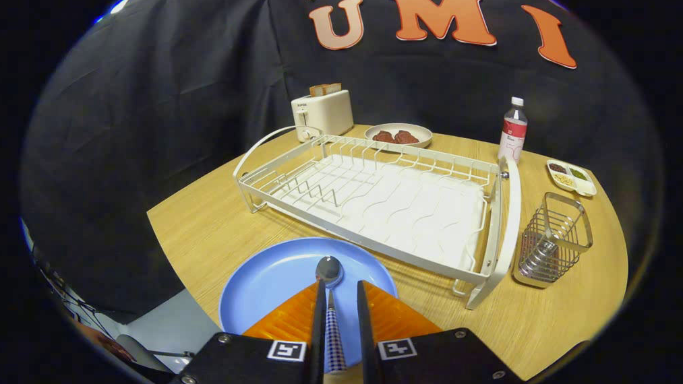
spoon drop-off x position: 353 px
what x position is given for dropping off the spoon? the spoon drop-off x position is 353 px.
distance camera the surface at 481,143 Around 21.6 in.
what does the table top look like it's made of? it looks like light-coloured wood.
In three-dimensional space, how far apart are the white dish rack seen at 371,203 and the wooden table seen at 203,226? Around 12.9 in.
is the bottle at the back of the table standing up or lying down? it's standing upright.
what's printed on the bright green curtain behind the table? the curtain is black, not green.
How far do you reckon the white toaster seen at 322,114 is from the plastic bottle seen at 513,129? Around 19.4 in.
